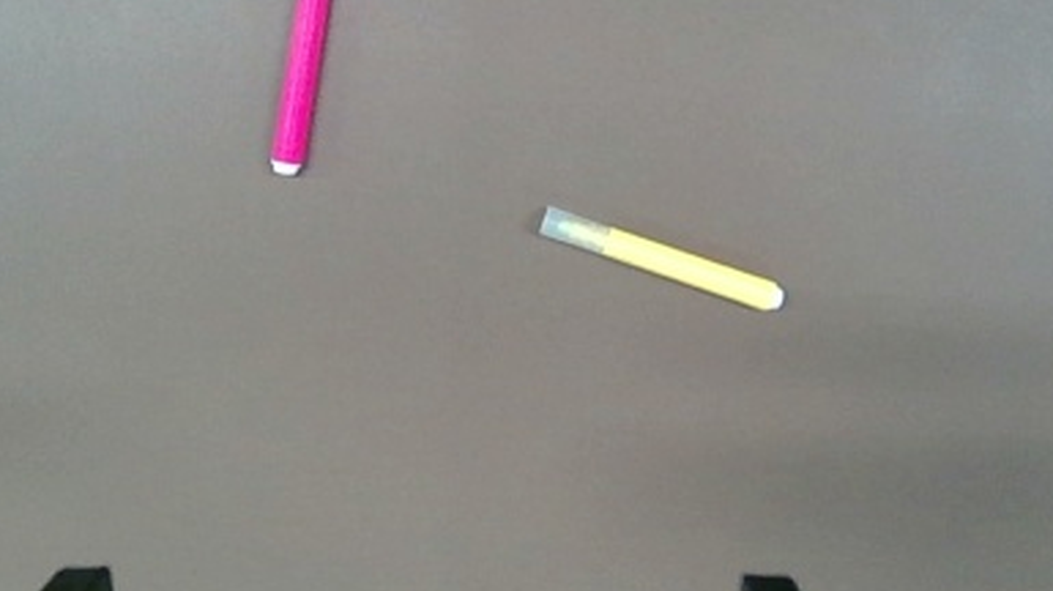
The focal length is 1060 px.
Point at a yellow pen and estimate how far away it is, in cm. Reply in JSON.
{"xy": [562, 225], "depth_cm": 56.2}
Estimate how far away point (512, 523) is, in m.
0.583
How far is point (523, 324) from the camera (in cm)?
57.1
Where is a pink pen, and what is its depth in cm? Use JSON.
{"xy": [299, 88], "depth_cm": 54.8}
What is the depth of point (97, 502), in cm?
58.4
